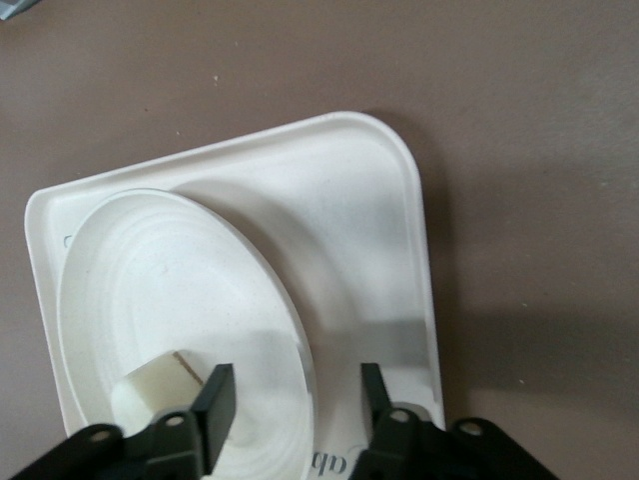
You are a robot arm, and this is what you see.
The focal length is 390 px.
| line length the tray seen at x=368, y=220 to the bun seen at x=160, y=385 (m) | 0.152 |
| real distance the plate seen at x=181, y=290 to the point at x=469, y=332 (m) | 0.166 |
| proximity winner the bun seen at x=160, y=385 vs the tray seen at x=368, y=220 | tray |
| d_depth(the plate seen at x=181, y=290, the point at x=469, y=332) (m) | 0.076 |
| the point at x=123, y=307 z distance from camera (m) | 0.262 |
